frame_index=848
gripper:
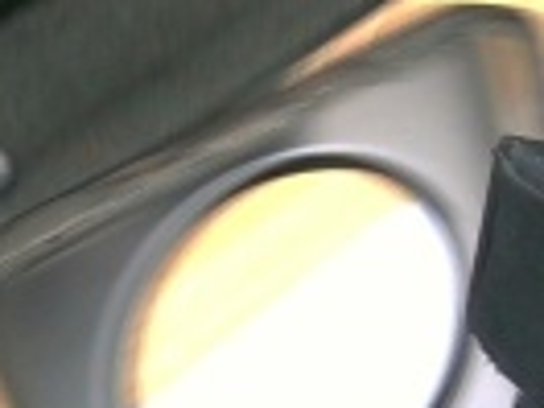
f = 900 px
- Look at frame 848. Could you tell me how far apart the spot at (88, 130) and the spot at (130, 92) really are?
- approximately 0.10 meters
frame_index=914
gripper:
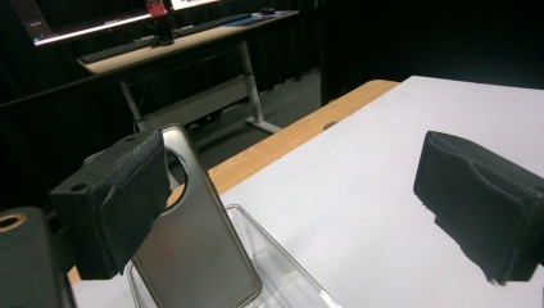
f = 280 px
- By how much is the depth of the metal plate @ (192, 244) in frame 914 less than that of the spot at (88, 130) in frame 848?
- 1.18 meters
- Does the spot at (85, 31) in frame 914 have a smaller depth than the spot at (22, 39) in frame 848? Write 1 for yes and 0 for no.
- 1
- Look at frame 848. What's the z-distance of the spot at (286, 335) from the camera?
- approximately 0.28 meters
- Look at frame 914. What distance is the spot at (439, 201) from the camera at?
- approximately 0.08 meters
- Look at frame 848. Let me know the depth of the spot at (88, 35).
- approximately 1.59 meters
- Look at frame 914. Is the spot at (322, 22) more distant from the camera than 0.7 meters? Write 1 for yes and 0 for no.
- 1
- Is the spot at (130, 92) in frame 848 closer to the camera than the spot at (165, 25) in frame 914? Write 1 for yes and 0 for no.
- 0
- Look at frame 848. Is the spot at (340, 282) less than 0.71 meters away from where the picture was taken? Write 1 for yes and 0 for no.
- 1
